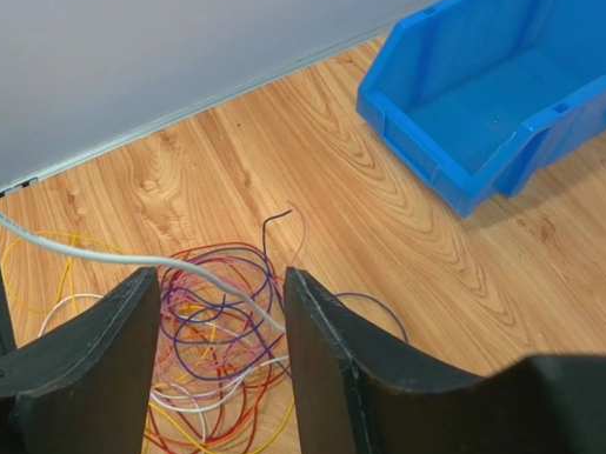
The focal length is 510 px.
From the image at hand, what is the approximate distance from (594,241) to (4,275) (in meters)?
0.533

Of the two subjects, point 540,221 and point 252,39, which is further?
point 252,39

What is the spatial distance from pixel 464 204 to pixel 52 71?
41.8cm

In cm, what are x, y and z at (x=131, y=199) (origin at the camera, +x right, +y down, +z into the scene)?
(-17.6, -2.8, 49.7)

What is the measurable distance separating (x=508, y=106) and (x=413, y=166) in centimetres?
14.0

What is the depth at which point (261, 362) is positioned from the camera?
0.411 meters

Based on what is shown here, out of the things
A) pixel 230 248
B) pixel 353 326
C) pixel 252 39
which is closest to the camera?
pixel 353 326

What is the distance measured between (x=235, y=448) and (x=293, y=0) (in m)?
0.471

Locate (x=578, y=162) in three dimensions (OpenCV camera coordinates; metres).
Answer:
(0.251, -0.060, 0.512)

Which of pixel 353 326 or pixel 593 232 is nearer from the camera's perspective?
pixel 353 326

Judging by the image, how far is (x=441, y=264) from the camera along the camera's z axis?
0.459 metres

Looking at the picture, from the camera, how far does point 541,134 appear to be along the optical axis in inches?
16.18

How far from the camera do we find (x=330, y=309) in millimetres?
110

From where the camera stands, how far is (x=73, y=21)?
0.464m

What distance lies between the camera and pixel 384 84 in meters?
0.490

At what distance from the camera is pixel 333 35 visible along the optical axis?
0.652 m

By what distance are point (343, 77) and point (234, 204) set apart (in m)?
0.202

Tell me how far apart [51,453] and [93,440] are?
19 mm

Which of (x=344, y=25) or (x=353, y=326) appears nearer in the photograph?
(x=353, y=326)

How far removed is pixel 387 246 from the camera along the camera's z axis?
468mm

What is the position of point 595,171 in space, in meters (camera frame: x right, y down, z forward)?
(0.263, -0.051, 0.507)

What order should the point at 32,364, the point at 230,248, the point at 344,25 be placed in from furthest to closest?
the point at 344,25
the point at 230,248
the point at 32,364

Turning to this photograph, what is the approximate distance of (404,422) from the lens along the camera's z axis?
0.055m
